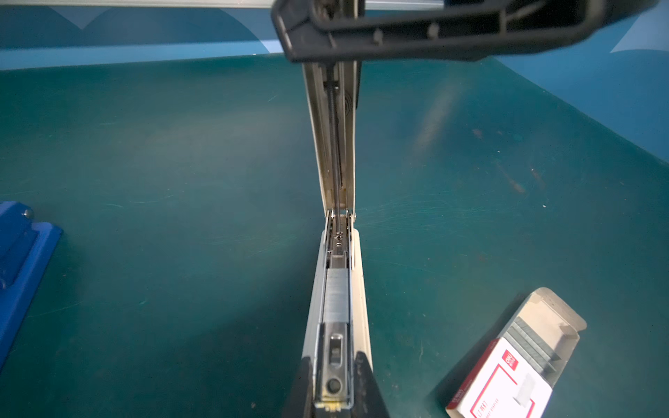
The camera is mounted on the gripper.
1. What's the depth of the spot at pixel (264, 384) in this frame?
14.0 cm.
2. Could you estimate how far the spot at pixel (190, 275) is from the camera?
16.7 cm.
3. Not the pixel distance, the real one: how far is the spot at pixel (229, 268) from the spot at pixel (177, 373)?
6.4 cm.
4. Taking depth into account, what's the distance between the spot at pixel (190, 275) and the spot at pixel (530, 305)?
26.7 cm.
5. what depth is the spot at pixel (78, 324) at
14.1 cm.
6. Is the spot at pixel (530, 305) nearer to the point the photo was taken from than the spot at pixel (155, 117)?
Yes.
